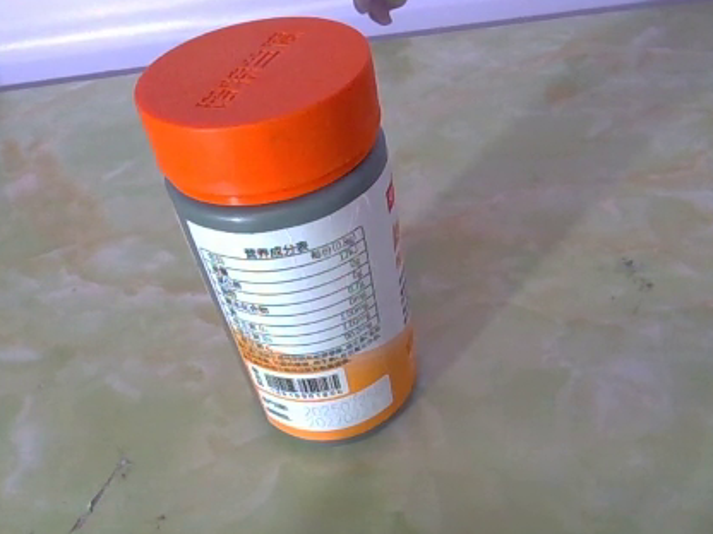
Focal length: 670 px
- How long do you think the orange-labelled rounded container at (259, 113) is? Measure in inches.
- approximately 4.4 inches
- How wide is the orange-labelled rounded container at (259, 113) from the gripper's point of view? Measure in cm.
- approximately 4.9 centimetres
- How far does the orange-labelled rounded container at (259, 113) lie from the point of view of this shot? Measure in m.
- approximately 0.128 metres
